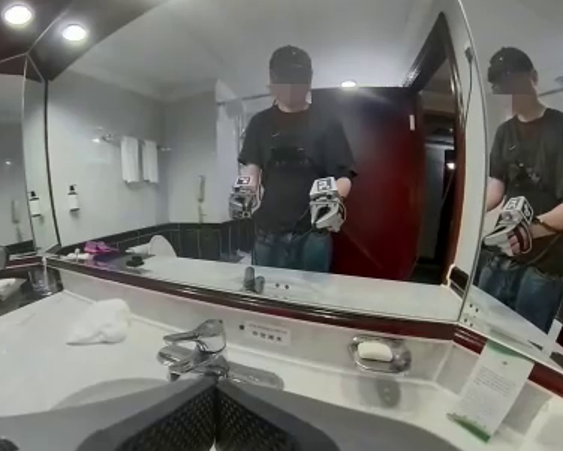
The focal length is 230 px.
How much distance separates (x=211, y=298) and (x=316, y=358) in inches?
9.81

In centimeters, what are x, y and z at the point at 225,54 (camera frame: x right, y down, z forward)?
(-32.5, -123.4, 143.8)

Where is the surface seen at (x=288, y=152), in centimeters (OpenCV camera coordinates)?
(3.6, -32.5, 102.5)

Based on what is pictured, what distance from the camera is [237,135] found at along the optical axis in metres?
2.193

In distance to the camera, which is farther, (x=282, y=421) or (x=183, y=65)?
(x=183, y=65)

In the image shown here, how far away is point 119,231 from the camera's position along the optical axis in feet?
4.627

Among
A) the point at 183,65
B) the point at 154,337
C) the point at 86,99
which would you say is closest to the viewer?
the point at 154,337

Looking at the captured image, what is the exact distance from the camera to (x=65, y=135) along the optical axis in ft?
3.187

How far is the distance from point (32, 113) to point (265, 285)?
5.219 ft

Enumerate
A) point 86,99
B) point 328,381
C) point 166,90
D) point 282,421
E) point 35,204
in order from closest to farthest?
point 282,421 < point 328,381 < point 35,204 < point 86,99 < point 166,90

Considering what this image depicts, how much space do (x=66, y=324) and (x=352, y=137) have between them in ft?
5.819

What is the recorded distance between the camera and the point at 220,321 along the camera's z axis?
0.448m

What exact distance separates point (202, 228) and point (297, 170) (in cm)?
124.5

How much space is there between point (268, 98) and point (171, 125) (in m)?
0.881

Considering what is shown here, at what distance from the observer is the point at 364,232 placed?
1.604 m

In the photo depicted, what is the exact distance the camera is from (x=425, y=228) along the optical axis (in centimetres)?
161.3

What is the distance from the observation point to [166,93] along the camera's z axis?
1758mm

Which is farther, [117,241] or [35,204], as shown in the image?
[117,241]

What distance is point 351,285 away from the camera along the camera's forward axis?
85.2cm

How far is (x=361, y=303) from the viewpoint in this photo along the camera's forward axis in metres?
0.700

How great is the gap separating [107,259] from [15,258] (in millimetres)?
516

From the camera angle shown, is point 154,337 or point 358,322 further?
point 154,337

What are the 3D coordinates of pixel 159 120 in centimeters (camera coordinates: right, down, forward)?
(-102.3, -98.1, 177.1)
